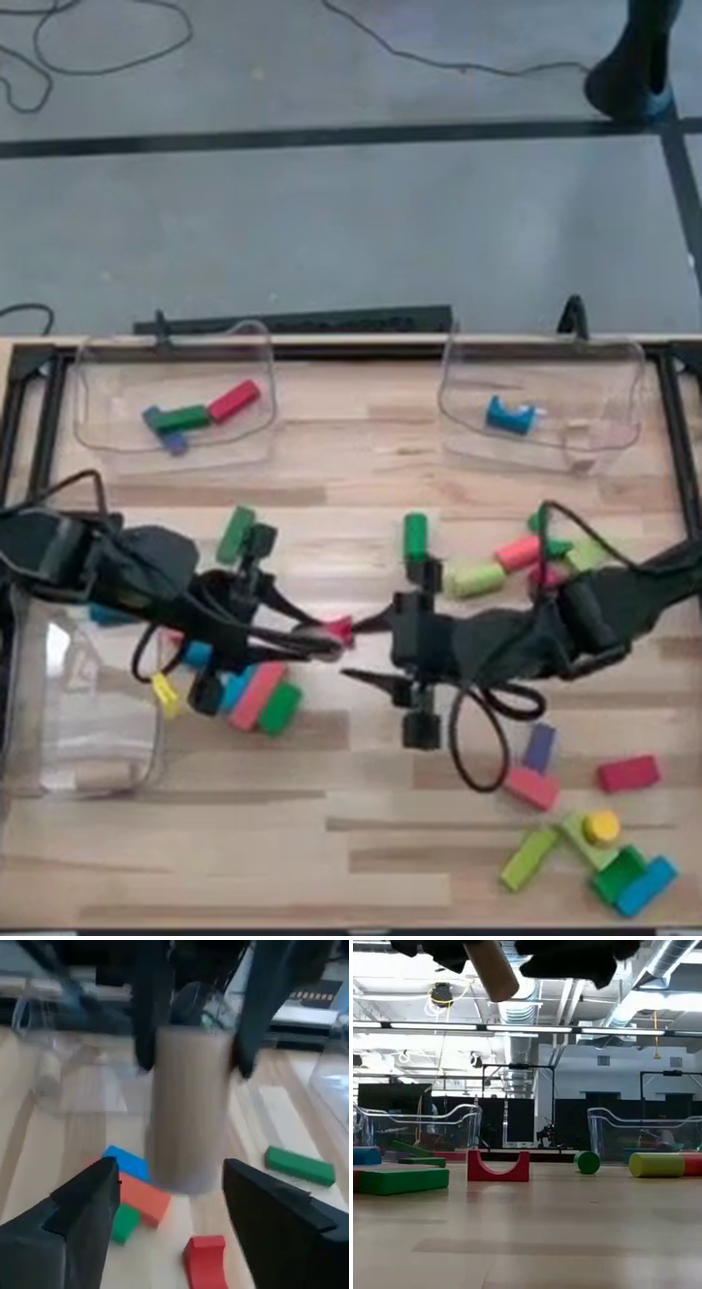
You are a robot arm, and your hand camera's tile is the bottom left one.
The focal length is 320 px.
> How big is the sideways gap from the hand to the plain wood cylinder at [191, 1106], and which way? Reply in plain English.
In the left-right direction, the plain wood cylinder at [191, 1106] is displaced from the claw by 7 mm to the right.
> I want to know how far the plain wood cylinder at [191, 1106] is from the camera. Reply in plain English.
Along the camera's viewing axis, the plain wood cylinder at [191, 1106] is 112 mm out.
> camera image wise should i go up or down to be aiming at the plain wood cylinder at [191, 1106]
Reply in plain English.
To aim directly at the plain wood cylinder at [191, 1106], the end effector must shift, in its own camera frame, up.
